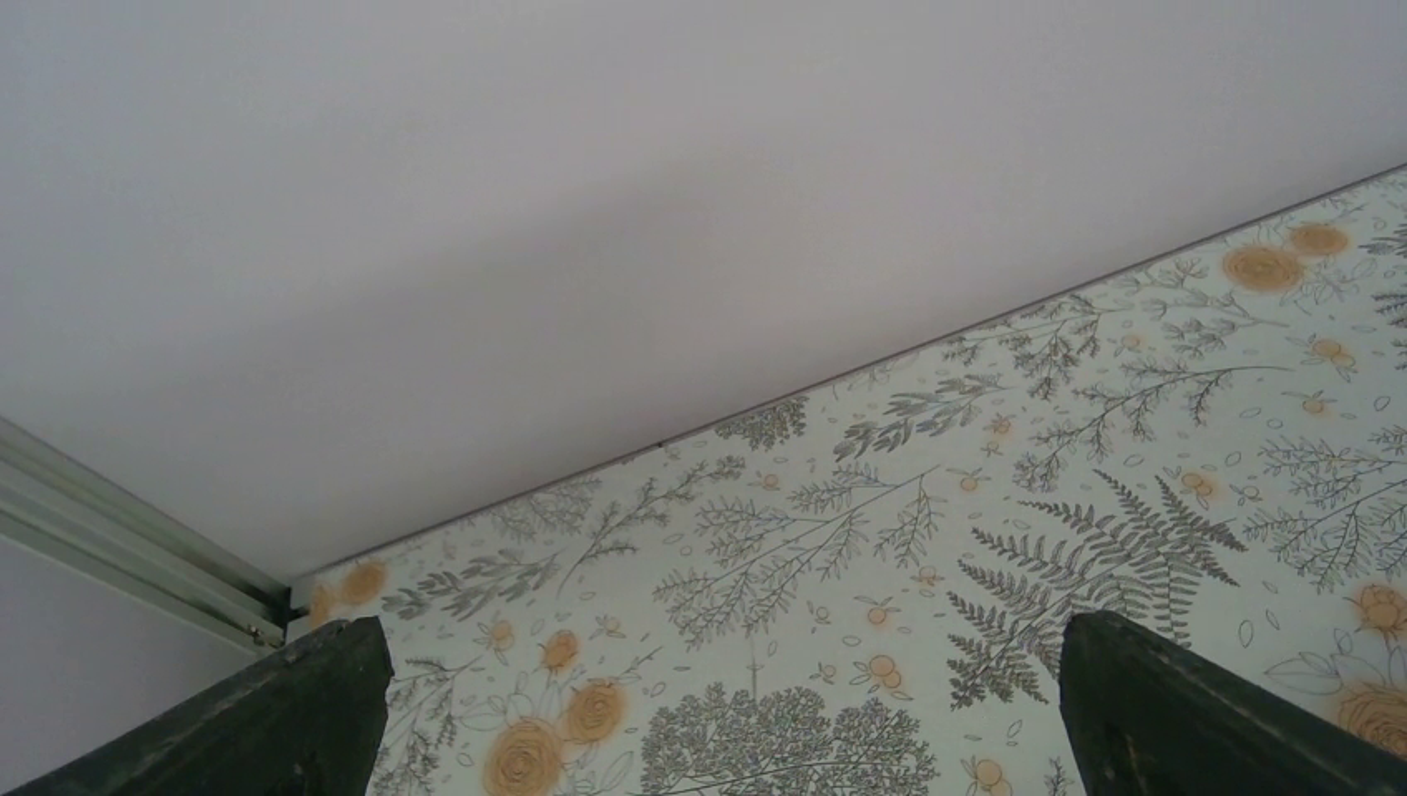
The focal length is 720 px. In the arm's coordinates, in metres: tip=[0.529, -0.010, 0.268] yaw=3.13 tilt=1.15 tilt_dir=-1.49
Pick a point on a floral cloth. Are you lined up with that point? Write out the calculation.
Floral cloth: pixel (754, 614)
Going straight down, the gripper lands: below the picture
Error right in the picture ≈ -0.036 m
Error up in the picture ≈ 0.117 m
Picture right, in the arm's axes = (cos(yaw), sin(yaw)) = (cos(3.13), sin(3.13)) = (-1.000, 0.012)
Picture up, in the arm's axes = (-sin(yaw), cos(yaw)) = (-0.012, -1.000)
Move = error right · picture right + error up · picture up = -0.036 · (-1.000, 0.012) + 0.117 · (-0.012, -1.000) = (0.035, -0.117) m
New position = tip + move = (0.529, -0.010) + (0.035, -0.117) = (0.564, -0.127) m
Distance to move = √(0.035² + (-0.117)²) = 0.122 m
Lined up (within 0.02 m)? 0.122 ≥ 0.02, so no
